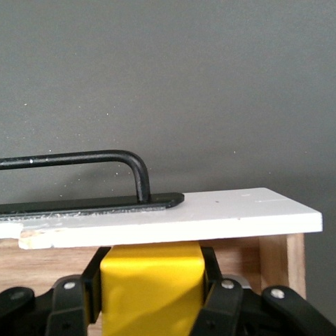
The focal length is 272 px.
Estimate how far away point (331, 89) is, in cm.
30.1
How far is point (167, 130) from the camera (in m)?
0.305
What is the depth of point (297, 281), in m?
0.144
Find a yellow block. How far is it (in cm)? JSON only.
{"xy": [151, 287], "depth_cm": 12.5}
